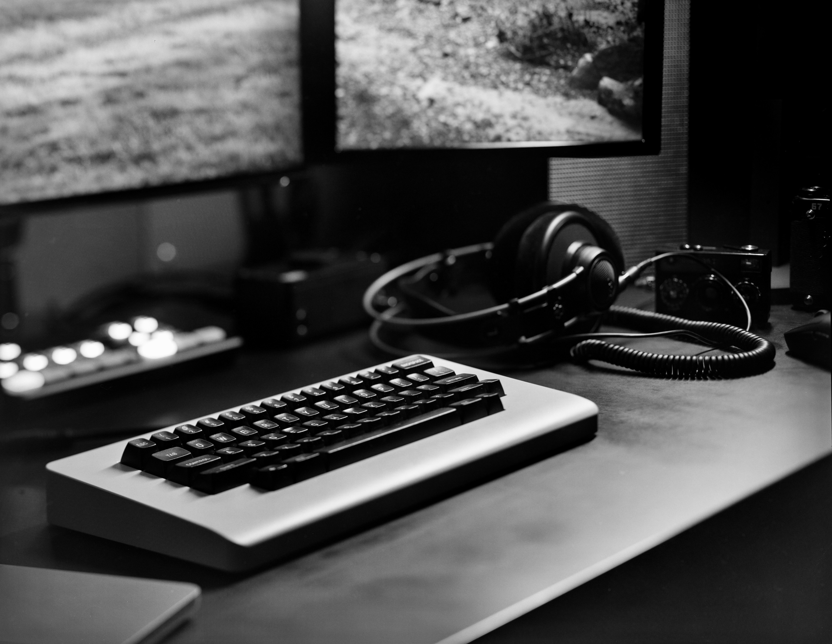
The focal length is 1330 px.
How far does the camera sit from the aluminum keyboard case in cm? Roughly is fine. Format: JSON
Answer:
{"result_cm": 70}
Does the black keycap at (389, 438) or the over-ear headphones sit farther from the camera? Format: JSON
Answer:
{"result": "over-ear headphones"}
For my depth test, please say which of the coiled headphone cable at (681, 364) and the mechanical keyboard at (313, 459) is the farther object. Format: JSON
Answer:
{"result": "coiled headphone cable"}
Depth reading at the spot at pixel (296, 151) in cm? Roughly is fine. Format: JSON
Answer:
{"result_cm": 111}
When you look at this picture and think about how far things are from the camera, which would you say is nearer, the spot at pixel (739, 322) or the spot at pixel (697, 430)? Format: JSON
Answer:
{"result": "spot at pixel (697, 430)"}
